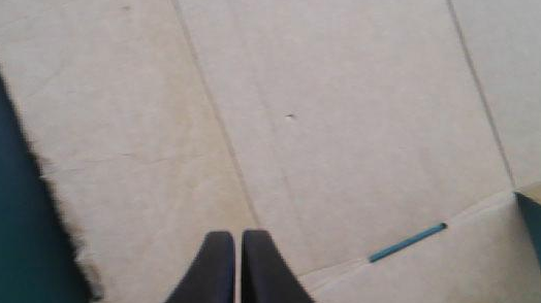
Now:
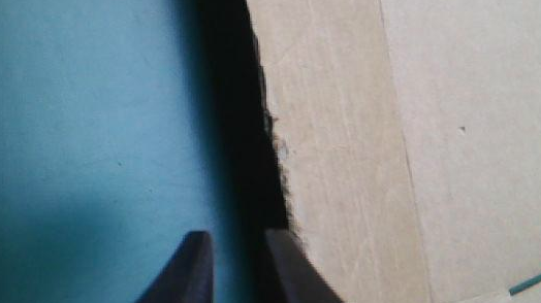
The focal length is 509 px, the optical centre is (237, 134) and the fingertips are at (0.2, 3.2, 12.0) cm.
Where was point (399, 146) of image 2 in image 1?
[217, 141]
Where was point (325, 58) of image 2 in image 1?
[99, 80]
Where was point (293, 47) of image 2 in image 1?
[55, 78]
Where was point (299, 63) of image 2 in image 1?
[64, 90]
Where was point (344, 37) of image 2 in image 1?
[125, 57]
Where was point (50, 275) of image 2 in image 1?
out of view
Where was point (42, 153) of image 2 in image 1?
out of view
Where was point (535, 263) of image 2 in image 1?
[398, 229]
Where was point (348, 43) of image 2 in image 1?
[131, 62]
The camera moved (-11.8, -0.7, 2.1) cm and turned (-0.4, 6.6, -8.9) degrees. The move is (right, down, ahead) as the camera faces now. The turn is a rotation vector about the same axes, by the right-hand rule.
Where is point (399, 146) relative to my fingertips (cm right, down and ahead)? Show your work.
In image 1: (217, 141)
Lens distortion: small
With the camera's turn undone = (217, 141) rotated by (0.4, -6.6, 8.9) degrees = (157, 130)
Shift in x = 157 - 399 = -242 px
Pixels from centre = 157 - 237 = -80 px
Depth = (focal length * move right - pixels from centre * move ahead) / shift = (509 * (-11.8) - (-80) * 2.1) / (-242) = (-6006.2 - (-168)) / (-242) = -5838.2 / (-242) = 24.1 cm
Right of the camera = (x - centre x) * depth / focal length = (399 - 237) * 24.1 / 509 = 7.7 cm
Down from the camera = (y - centre y) * depth / focal length = (146 - 134) * 24.1 / 509 = 0.6 cm
From the fingertips = (right, down, depth) - fingertips = (7.7, 0.6, 24.1) - (0.2, 3.2, 12.0) = (7.5, -2.6, 12.1) cm
Between the fingers? no
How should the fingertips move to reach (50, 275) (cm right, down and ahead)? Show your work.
In image 1: out of view, so can't triangulate
Depth ~ 17.1 cm
Right of the camera = (x - centre x) * depth / focal length = (50 - 237) * 17.1 / 509 = -6.3 cm
Down from the camera = (y - centre y) * depth / focal length = (275 - 134) * 17.1 / 509 = 4.7 cm
From the fingertips = (right, down, depth) - fingertips = (-6.3, 4.7, 17.1) - (0.2, 3.2, 12.0) = (-6.5, 1.5, 5.1) cm
Between the fingers? no
